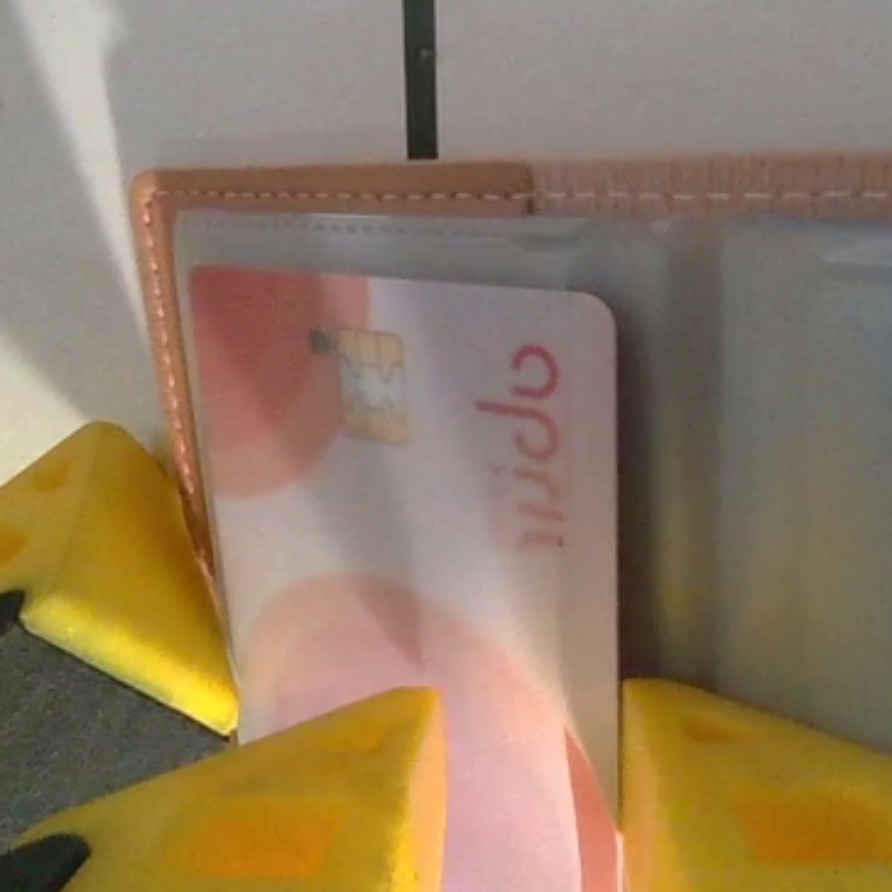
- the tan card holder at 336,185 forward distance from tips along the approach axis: 1.2 inches
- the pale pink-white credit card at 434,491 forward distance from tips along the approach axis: 0.4 inches
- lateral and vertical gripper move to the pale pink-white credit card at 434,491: left 0.4 inches, then up 0.8 inches
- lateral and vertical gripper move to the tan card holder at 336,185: left 0.8 inches, then up 1.8 inches
